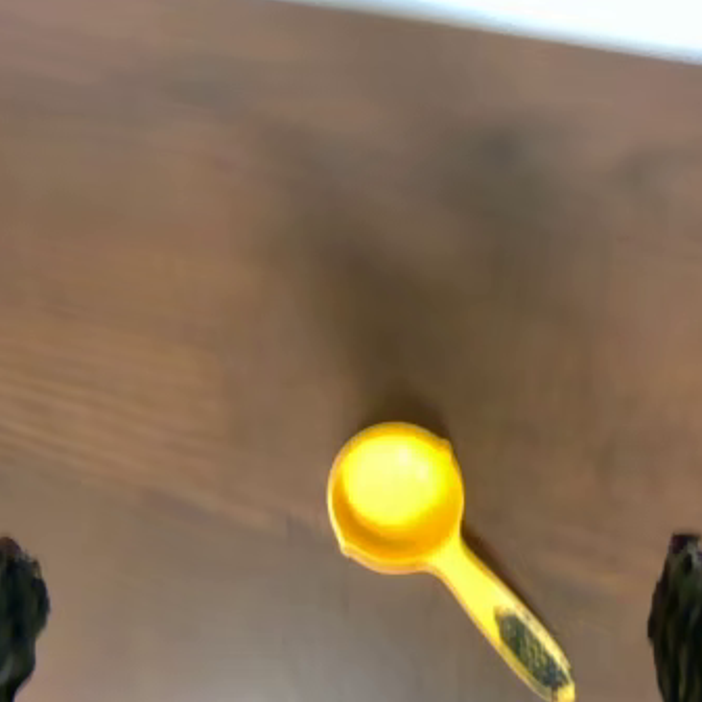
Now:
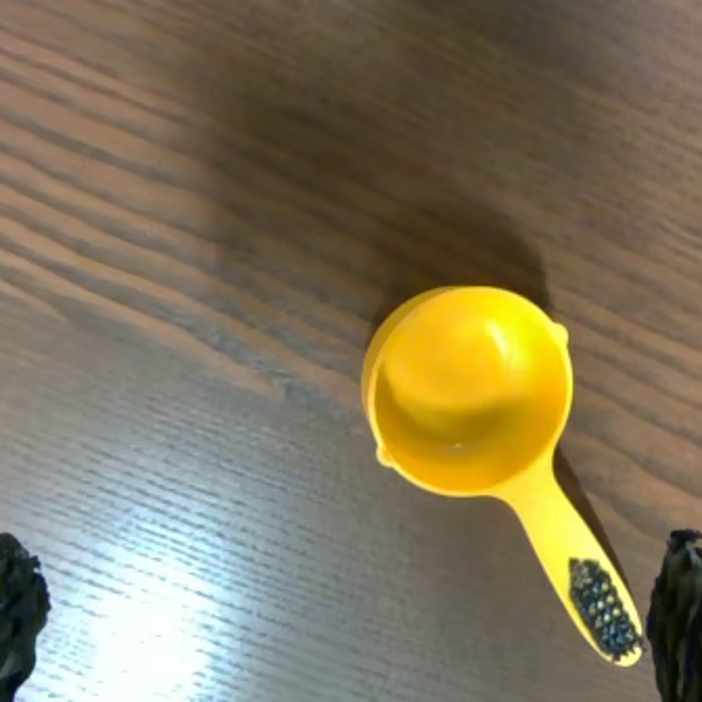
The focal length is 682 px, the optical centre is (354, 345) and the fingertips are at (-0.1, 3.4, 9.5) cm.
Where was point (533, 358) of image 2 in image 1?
[434, 467]
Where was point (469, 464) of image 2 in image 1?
[404, 549]
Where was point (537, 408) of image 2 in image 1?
[444, 501]
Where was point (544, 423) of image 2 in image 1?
[450, 511]
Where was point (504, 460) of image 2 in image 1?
[427, 542]
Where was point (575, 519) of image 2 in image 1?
[487, 580]
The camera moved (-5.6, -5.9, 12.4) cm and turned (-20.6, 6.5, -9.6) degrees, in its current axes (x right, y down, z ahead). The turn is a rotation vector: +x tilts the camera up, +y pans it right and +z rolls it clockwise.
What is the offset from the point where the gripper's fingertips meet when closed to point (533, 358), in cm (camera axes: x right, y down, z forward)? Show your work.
Match in image 1: (434, 467)
Lens distortion: small
Without the rotation = (434, 467) rotated by (20.6, -6.5, 9.6) degrees = (355, 225)
Shift in x = 355 - 533 = -178 px
Pixels from centre = 355 - 354 = 1 px
Depth = (focal length * move right - pixels from centre * move ahead) / shift = (682 * (-5.6) - 1 * 12.4) / (-178) = (-3819.2 - 12.4) / (-178) = -3831.6 / (-178) = 21.5 cm
Right of the camera = (x - centre x) * depth / focal length = (533 - 354) * 21.5 / 682 = 5.6 cm
Down from the camera = (y - centre y) * depth / focal length = (358 - 345) * 21.5 / 682 = 0.4 cm
Offset = (right, down, depth) - fingertips = (5.6, 0.4, 21.5) - (-0.1, 3.4, 9.5) = (5.7, -3.0, 12.0) cm
If I closed now, would that point be between the fingertips? no
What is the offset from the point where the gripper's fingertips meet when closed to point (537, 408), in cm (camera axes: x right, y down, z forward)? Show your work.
Match in image 1: (444, 501)
Lens distortion: small
Without the rotation = (444, 501) rotated by (20.6, -6.5, 9.6) degrees = (359, 259)
Shift in x = 359 - 537 = -178 px
Pixels from centre = 359 - 354 = 5 px
Depth = (focal length * move right - pixels from centre * move ahead) / shift = (682 * (-5.6) - 5 * 12.4) / (-178) = (-3819.2 - 62) / (-178) = -3881.2 / (-178) = 21.8 cm
Right of the camera = (x - centre x) * depth / focal length = (537 - 354) * 21.8 / 682 = 5.8 cm
Down from the camera = (y - centre y) * depth / focal length = (408 - 345) * 21.8 / 682 = 2.0 cm
Offset = (right, down, depth) - fingertips = (5.8, 2.0, 21.8) - (-0.1, 3.4, 9.5) = (5.9, -1.4, 12.3) cm
If I closed now, would that point be between the fingertips? no
